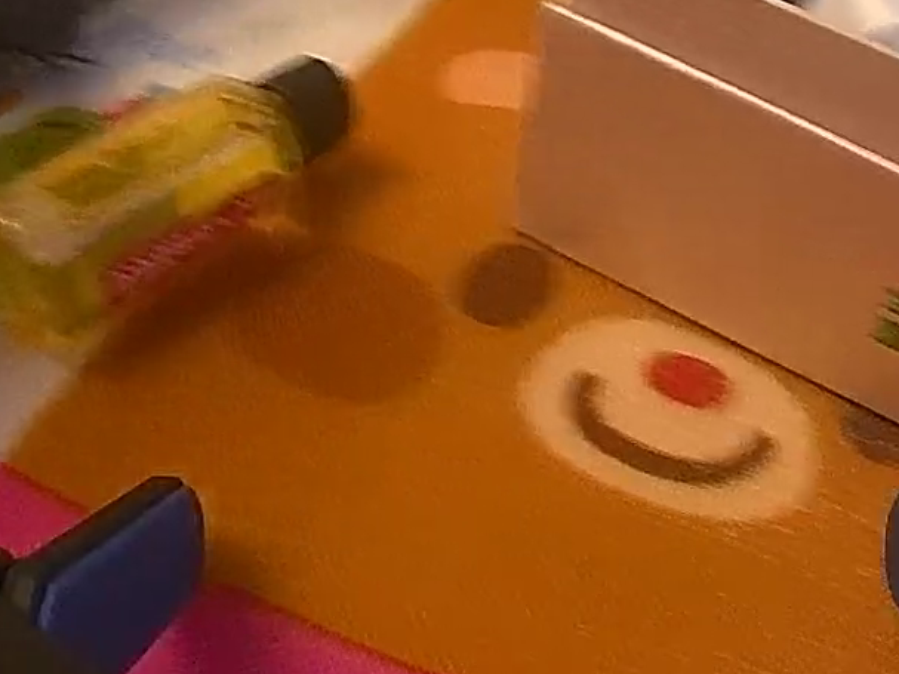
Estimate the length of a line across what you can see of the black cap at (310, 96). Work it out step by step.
Real span ≈ 1.8 cm
Endpoints: (290, 64), (338, 141)
Span in the image = √((338 − 290)² + (141 − 64)²) = 91 px
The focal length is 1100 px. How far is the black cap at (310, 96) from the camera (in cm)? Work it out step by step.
Distance from the camera = focal length × real span / span in the image = 1100 × 1.8 / 91 = 21.8 cm
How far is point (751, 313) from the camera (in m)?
0.20
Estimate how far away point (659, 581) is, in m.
0.16
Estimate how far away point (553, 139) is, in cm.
20.1
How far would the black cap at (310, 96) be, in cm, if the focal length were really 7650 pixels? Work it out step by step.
Distance from the camera = focal length × real span / span in the image = 7650 × 1.8 / 91 = 151.3 cm
